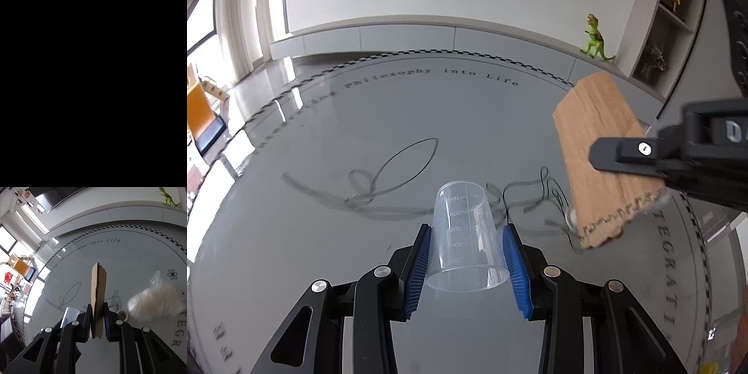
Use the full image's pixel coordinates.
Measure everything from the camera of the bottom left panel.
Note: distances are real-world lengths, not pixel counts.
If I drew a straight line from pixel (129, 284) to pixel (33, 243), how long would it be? I get 3.610m.
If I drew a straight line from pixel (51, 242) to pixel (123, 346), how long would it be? I get 2.820m.
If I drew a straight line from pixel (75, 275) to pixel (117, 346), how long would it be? I get 0.250m.
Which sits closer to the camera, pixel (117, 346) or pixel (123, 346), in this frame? Pixel (123, 346) is the nearer one.
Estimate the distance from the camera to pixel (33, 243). Pixel (33, 243) sits about 2.550m away.
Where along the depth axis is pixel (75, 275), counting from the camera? Around 0.303m.
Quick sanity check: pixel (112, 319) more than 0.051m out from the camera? yep
